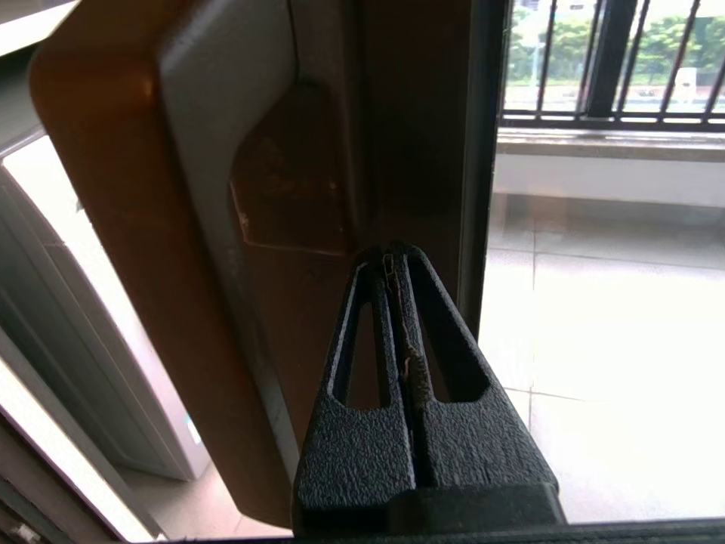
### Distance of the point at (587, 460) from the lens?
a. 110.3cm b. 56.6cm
a

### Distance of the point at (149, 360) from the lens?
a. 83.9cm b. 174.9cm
a

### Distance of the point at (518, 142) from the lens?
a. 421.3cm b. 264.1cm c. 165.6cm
c

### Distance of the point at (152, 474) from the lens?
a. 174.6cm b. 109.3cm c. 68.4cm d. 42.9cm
b

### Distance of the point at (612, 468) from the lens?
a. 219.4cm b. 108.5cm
b

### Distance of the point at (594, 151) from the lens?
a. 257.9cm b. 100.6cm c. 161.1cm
c

